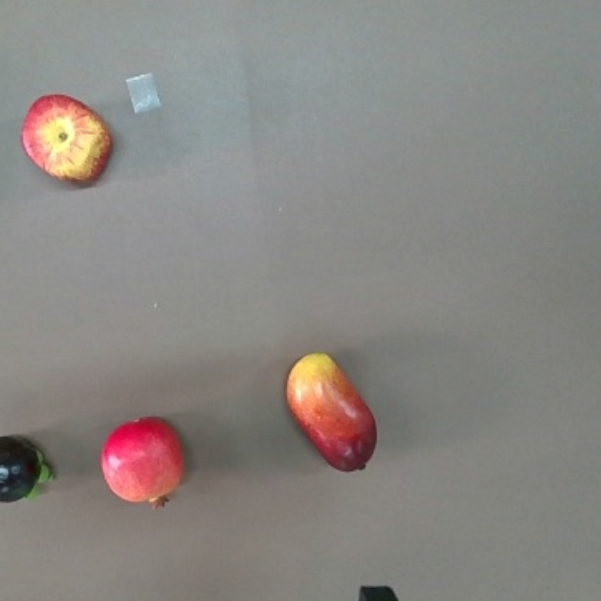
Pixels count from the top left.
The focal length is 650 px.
Which border of the frame, left or right, lies nearest the apple?
left

Is the strip of image to the left of the apple narrower than the strip to its right?
yes

